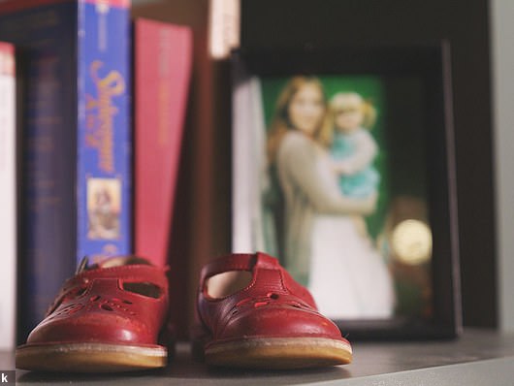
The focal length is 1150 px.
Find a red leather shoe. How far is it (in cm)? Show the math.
Position in the image: (263, 317)
Opposite edges: (201, 288), (350, 360)
Span in pixels = √((350 - 201)² + (360 - 288)²) = 165 px
True span ≈ 8.0 cm
Distance from the camera = focal length · true span / span in pixels = 1150 · 8.0 / 165 = 55.8 cm
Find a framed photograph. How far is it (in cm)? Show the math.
Position in the image: (351, 182)
Opposite edges: (305, 51), (409, 337)
Span in pixels = √((409 - 305)² + (337 - 51)²) = 304 px
True span ≈ 19.7 cm
Distance from the camera = focal length · true span / span in pixels = 1150 · 19.7 / 304 = 74.5 cm
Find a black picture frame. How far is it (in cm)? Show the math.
Position in the image: (433, 163)
Opposite edges: (337, 47), (456, 335)
Span in pixels = √((456 - 337)² + (335 - 47)²) = 312 px
True span ≈ 20.1 cm
Distance from the camera = focal length · true span / span in pixels = 1150 · 20.1 / 312 = 74.1 cm
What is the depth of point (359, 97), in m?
0.759
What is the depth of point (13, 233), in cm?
68.0
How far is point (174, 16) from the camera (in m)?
0.766
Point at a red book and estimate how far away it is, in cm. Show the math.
Position in the image: (159, 129)
Opposite edges: (153, 263), (163, 22)
Span in pixels = √((163 - 153)² + (263 - 22)²) = 241 px
True span ≈ 15.1 cm
Distance from the camera = focal length · true span / span in pixels = 1150 · 15.1 / 241 = 72.1 cm
